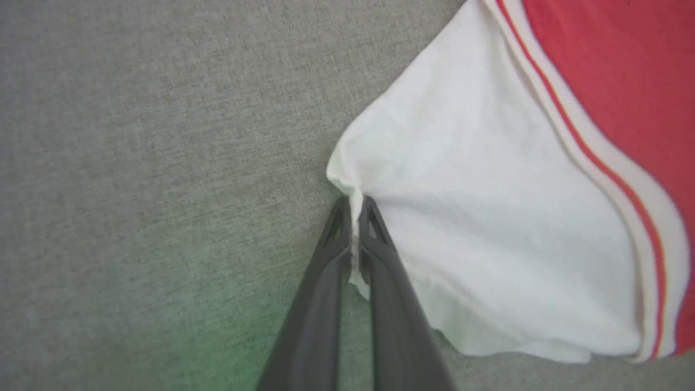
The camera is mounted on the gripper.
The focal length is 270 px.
- Camera distance of the sleeve at (488,217) in inches? Format: JSON
- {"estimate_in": 3.7}
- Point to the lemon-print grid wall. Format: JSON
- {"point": null}
